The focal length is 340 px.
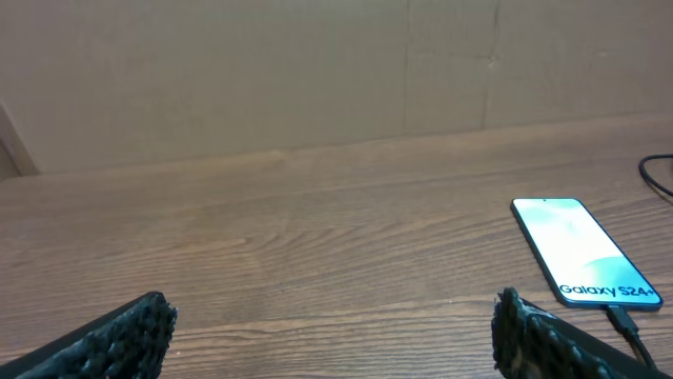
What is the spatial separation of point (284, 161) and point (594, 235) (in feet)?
1.437

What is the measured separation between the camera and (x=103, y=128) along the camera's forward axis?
585 mm

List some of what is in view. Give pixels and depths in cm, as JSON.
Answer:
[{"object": "phone", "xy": [584, 253], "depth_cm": 33.1}]

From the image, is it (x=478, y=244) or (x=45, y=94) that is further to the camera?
(x=45, y=94)

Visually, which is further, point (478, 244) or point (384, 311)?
point (478, 244)

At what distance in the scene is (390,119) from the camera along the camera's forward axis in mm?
610

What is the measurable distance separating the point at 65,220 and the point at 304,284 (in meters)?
0.390

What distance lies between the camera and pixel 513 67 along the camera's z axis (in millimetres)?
581

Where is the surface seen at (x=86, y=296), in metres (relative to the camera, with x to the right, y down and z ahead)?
(-0.261, 0.110, 0.351)

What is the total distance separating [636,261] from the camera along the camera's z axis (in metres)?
0.326

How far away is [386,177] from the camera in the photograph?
0.507 metres

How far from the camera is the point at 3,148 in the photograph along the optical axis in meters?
0.592

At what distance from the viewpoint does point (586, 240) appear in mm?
344

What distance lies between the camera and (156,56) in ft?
1.747

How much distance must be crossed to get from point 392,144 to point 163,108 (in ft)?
1.306

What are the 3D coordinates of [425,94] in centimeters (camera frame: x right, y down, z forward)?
(15.2, -16.7, 59.2)

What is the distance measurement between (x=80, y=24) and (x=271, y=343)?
54.6cm

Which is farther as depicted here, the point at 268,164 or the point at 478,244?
the point at 268,164
